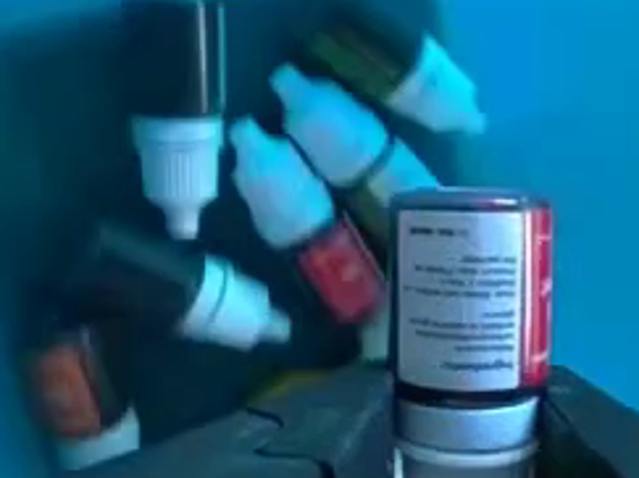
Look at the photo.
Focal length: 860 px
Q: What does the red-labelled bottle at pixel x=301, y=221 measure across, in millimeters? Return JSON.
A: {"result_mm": 14}
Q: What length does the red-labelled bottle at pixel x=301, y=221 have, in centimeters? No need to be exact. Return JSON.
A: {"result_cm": 5}
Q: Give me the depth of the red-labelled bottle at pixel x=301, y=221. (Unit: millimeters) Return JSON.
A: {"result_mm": 168}
